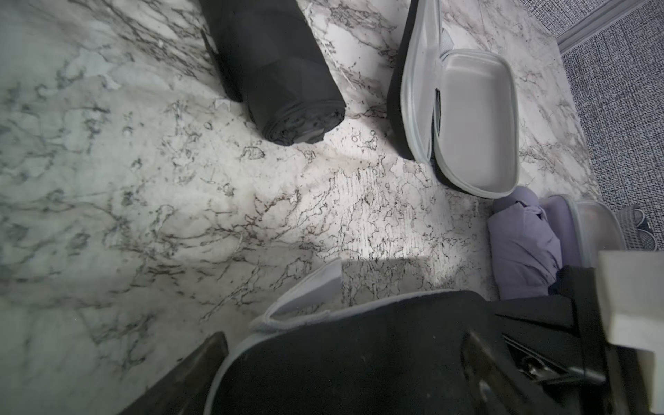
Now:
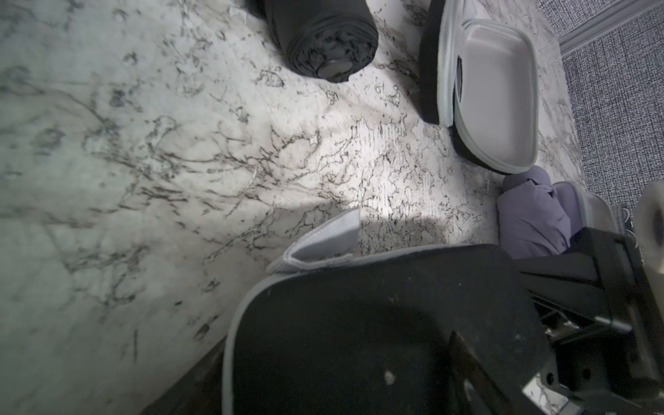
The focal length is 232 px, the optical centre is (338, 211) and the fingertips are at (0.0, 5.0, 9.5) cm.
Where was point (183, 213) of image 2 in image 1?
[182, 283]
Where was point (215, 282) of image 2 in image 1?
[210, 338]
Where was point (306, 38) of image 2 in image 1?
[278, 122]
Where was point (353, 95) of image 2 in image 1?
[330, 150]
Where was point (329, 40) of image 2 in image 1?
[297, 121]
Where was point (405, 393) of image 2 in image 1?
out of view
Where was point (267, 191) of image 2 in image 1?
[252, 252]
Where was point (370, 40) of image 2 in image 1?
[336, 110]
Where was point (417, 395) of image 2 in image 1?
out of view
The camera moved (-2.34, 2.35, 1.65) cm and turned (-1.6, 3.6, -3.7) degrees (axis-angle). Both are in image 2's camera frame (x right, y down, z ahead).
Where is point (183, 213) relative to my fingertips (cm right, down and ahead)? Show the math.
Match in image 1: (182, 283)
Lens distortion: small, but non-square pixels can throw off triangulation
Estimated depth ~ 9.0 cm
Right of the camera = (x - centre x) * depth / focal length = (183 - 338) * 9.0 / 232 = -6.0 cm
Down from the camera = (y - centre y) * depth / focal length = (213 - 211) * 9.0 / 232 = 0.1 cm
From the fingertips = (right, down, depth) - fingertips = (-6.0, 0.1, 9.0) - (0.0, 5.0, 9.5) = (-6.0, -4.9, -0.5) cm
Would the fingertips close on that exact spot? no
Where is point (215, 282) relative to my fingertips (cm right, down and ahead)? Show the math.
Match in image 1: (210, 338)
Lens distortion: small, but non-square pixels can throw off triangulation
Estimated depth ~ 9.3 cm
Right of the camera ~ -5.0 cm
Down from the camera ~ 2.7 cm
From the fingertips = (right, down, depth) - fingertips = (-5.0, 2.7, 9.3) - (0.0, 5.0, 9.5) = (-5.0, -2.3, -0.2) cm
Would the fingertips close on that exact spot? no
